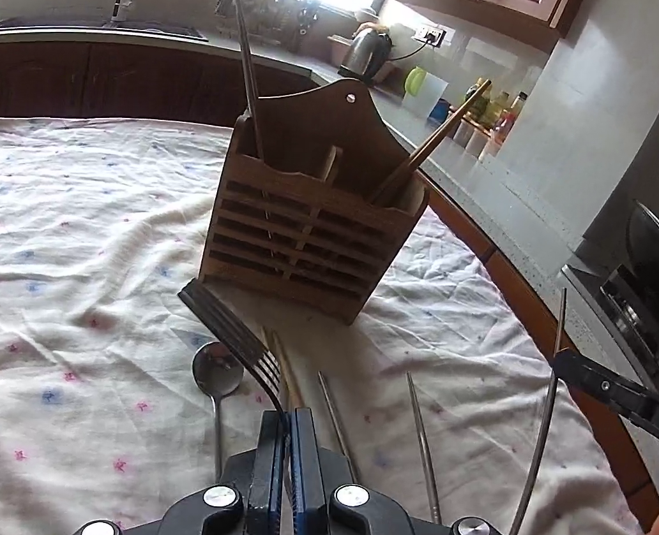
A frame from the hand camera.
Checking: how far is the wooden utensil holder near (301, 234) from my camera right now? 11.5 in
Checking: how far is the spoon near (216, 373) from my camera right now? 9.5 in
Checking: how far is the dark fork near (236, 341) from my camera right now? 4.4 in
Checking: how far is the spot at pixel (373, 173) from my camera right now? 12.8 in
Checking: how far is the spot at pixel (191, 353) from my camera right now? 9.9 in
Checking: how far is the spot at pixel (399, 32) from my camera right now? 66.0 in
